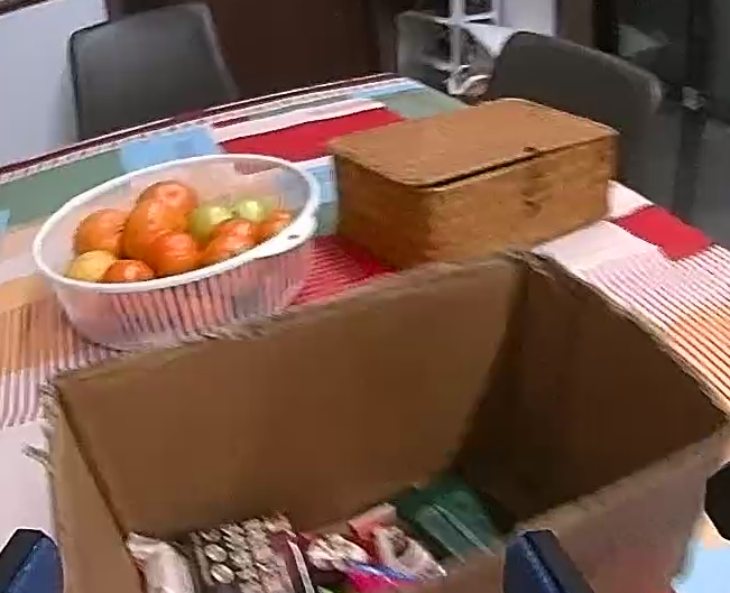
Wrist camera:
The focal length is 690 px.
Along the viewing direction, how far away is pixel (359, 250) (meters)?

0.66 m or so.

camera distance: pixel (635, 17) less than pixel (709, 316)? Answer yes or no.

No.

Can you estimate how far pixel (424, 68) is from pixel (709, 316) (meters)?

Close to 1.97 m.

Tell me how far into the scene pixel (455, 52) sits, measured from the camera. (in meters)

It's 2.15 m away.

